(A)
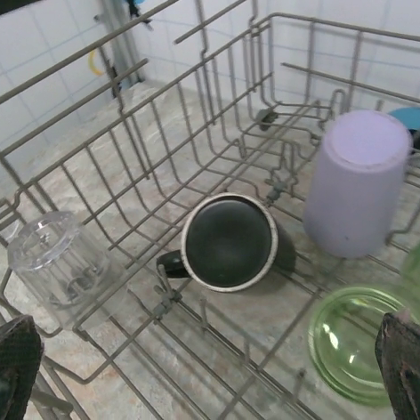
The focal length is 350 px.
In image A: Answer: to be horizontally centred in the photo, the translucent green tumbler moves left.
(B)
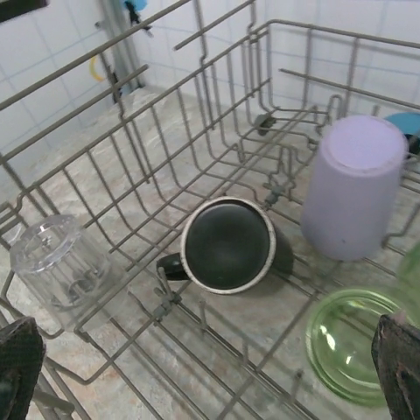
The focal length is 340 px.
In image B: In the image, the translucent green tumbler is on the right.
